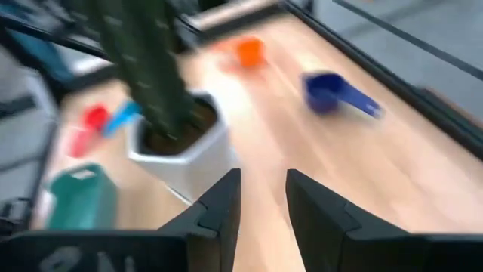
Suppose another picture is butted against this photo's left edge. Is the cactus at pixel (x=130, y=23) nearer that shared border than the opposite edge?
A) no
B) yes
B)
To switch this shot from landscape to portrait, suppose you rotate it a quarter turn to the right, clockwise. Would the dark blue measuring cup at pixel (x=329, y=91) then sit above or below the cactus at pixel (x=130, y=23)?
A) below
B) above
A)
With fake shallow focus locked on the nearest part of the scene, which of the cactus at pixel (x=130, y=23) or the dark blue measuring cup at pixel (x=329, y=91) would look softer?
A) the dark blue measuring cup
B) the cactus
A)
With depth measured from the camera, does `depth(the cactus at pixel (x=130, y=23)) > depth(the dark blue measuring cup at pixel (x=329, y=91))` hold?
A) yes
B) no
B)
